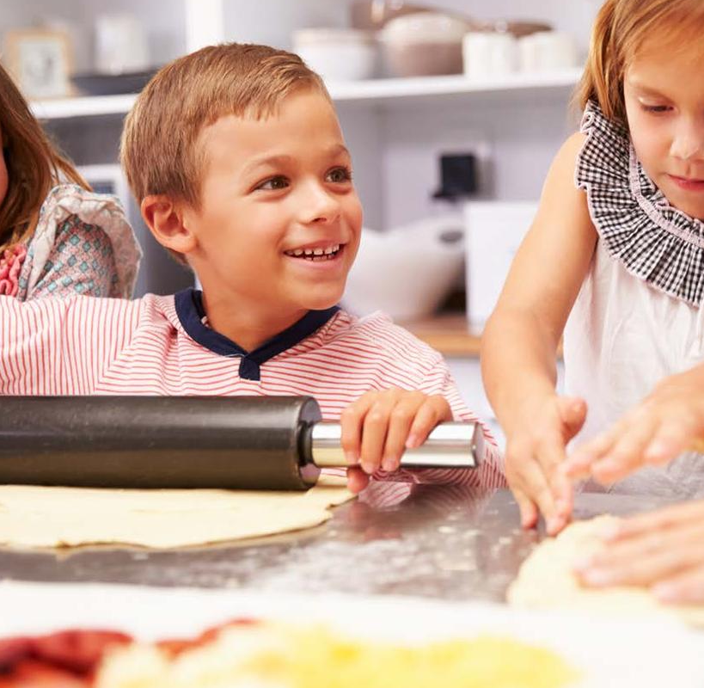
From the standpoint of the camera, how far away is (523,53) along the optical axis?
2535 mm

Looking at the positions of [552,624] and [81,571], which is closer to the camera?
[552,624]

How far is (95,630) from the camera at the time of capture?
0.64m

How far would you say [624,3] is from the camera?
1.18m

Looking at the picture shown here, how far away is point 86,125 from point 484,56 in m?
1.31

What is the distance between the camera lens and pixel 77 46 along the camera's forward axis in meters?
3.25

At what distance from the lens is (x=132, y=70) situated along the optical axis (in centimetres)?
297

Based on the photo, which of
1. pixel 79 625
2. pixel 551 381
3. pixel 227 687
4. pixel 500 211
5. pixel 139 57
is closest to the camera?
pixel 227 687

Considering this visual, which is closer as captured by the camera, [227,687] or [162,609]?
[227,687]

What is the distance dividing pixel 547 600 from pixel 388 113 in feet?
8.06

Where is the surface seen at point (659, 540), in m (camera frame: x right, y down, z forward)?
(0.17, 0.11, 0.70)

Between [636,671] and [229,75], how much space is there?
0.84m

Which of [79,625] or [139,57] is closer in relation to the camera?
[79,625]

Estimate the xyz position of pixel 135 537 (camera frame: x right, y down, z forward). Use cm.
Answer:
(-15, 13, 84)

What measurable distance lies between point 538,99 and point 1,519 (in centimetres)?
215

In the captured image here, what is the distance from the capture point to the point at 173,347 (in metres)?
1.30

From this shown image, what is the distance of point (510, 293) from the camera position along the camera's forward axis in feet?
4.07

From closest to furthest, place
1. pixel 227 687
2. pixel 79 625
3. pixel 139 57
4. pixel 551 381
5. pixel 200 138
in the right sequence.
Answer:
pixel 227 687, pixel 79 625, pixel 551 381, pixel 200 138, pixel 139 57

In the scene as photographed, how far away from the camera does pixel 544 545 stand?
0.78 metres

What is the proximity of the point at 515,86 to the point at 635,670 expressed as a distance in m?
2.06

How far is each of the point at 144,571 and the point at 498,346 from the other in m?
0.48

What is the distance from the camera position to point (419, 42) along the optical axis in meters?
2.61

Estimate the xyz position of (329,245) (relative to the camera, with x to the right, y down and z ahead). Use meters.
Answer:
(-0.02, -0.10, 1.23)
